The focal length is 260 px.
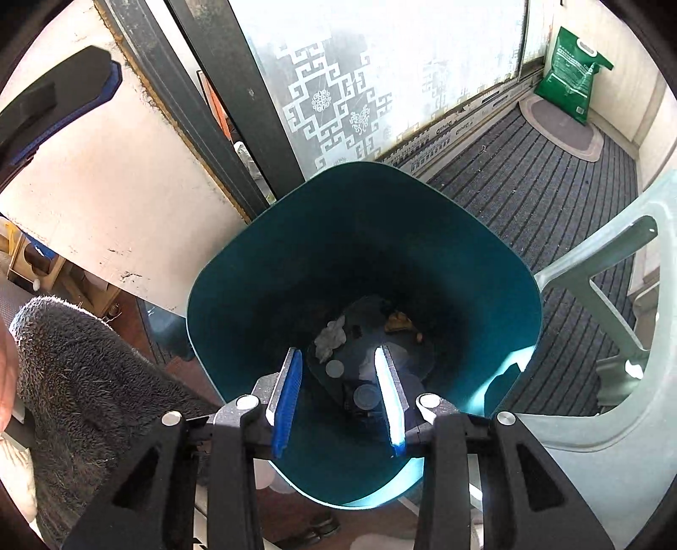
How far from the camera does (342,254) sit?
0.32m

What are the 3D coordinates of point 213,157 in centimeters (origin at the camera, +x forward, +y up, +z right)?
(18.9, 11.2, -10.9)

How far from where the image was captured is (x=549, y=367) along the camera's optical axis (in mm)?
349

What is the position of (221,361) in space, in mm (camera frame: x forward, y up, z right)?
(190, -62, -95)

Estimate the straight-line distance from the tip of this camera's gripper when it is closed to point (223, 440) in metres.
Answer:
0.08

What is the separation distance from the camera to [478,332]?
232mm

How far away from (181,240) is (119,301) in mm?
969

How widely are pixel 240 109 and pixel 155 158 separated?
9.8 cm

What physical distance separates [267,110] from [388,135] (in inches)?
9.39

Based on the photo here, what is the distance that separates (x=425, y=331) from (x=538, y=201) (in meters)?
0.45

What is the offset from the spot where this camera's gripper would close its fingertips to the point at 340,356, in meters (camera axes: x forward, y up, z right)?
(0.288, -0.082, 0.003)

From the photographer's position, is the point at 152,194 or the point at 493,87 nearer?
the point at 152,194

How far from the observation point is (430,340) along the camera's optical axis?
1.302 ft

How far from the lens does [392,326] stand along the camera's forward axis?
41.8 centimetres

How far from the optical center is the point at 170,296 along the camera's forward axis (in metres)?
0.24

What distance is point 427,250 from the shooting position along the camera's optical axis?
25.0 centimetres

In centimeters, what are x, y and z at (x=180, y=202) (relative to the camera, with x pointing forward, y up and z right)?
(18.5, 7.1, -13.6)

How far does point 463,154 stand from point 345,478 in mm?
705

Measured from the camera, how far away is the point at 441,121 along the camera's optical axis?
0.43 meters

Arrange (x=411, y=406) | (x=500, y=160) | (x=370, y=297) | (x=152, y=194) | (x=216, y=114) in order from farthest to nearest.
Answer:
(x=500, y=160), (x=370, y=297), (x=216, y=114), (x=152, y=194), (x=411, y=406)

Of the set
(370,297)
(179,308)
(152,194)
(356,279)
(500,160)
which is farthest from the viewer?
(500,160)

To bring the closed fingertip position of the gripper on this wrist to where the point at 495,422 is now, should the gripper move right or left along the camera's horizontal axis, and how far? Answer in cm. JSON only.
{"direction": "right", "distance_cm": 4.8}

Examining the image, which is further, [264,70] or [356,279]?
[356,279]

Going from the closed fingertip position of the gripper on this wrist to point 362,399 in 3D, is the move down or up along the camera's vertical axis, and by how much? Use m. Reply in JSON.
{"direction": "down", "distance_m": 0.136}

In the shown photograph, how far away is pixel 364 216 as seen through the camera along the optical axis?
26.5 centimetres

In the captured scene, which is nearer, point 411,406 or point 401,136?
point 411,406

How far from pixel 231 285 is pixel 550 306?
1.799 ft
